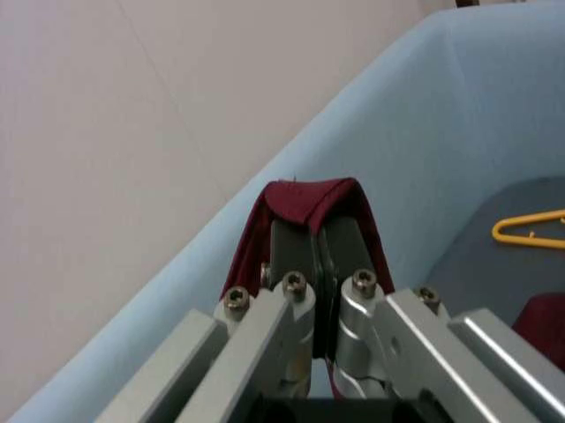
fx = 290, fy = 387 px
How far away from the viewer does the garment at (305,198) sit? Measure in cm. About 13.8 cm.
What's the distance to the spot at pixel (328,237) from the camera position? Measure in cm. About 12.2 cm from the camera.
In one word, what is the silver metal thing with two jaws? Gripper
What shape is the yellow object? A long, narrow triangle
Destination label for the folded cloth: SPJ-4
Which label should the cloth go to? SPJ-4
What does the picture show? A robot gripper holds up a piece of dark red fabric beside a light blue surface, with a yellow object on a dark grey area to the right.
